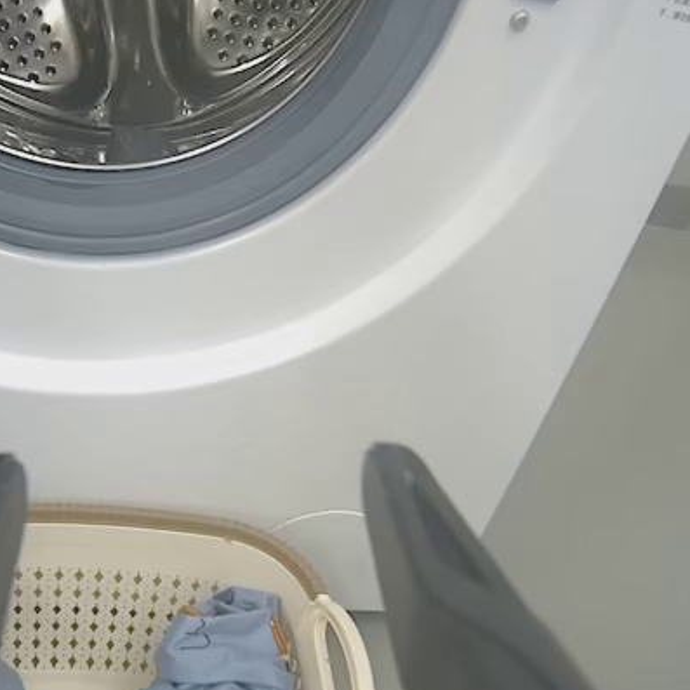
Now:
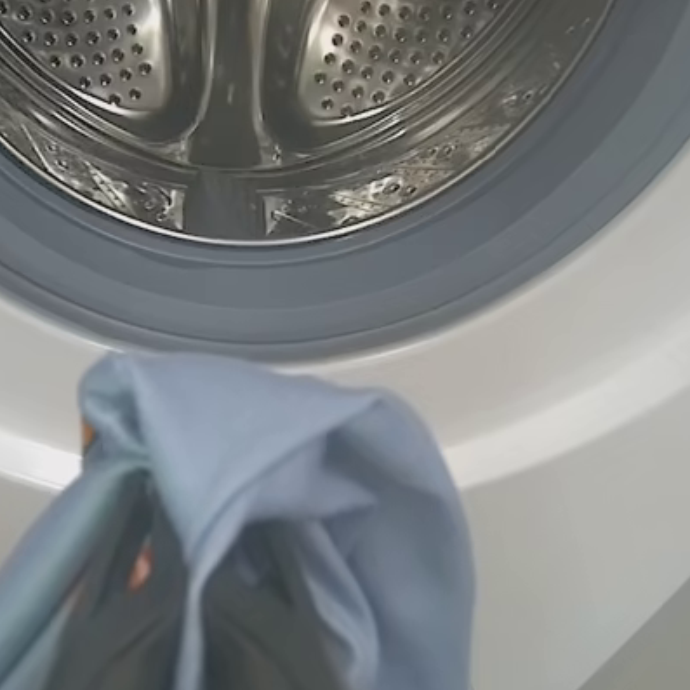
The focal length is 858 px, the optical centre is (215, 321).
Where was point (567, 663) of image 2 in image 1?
[479, 497]
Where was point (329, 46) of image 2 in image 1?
[215, 2]
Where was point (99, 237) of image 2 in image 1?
[9, 169]
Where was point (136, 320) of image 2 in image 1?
[46, 230]
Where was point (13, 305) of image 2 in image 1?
out of view
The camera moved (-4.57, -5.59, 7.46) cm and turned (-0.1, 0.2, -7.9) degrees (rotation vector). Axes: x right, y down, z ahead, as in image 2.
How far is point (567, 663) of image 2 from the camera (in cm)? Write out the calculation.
In image 1: (479, 497)
Lens distortion: small
Corrected for the turn = (479, 497) rotated by (0.1, -0.2, 7.9) degrees = (449, 530)
Parallax in y = 530 − 663 = -133 px
Pixels from centre = 530 − 321 = 209 px
Depth = (focal length × move down − pixels from centre × move ahead) ÷ parallax = (858 × (-5.59) − 209 × 7.46) ÷ (-133) = (-4796.22 − 1559.14) ÷ (-133) = -6355.36 ÷ (-133) = 47.8 cm
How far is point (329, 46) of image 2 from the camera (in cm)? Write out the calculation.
In image 1: (215, 2)
Lens distortion: small
Corrected for the turn = (215, 2) rotated by (0.1, -0.2, 7.9) degrees = (256, 3)
Parallax in x = 256 − 329 = -73 px
Pixels from centre = 256 − 215 = 41 px
Depth = (focal length × move right − pixels from centre × move ahead) ÷ parallax = (858 × (-4.57) − 41 × 7.46) ÷ (-73) = (-3921.06 − 305.86) ÷ (-73) = -4226.92 ÷ (-73) = 57.9 cm
